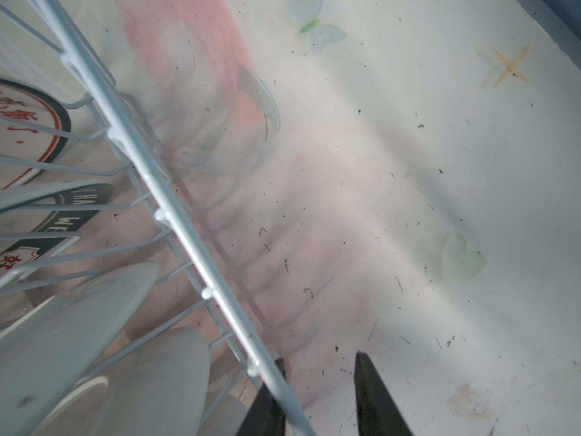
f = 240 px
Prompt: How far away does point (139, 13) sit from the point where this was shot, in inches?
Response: 8.1 inches.

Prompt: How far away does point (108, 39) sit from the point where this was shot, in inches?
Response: 8.3 inches.

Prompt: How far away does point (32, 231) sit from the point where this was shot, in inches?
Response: 7.0 inches.

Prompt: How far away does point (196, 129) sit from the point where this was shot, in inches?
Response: 7.8 inches.

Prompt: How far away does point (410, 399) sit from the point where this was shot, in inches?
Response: 6.8 inches.

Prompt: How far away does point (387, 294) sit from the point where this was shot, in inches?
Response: 6.9 inches.

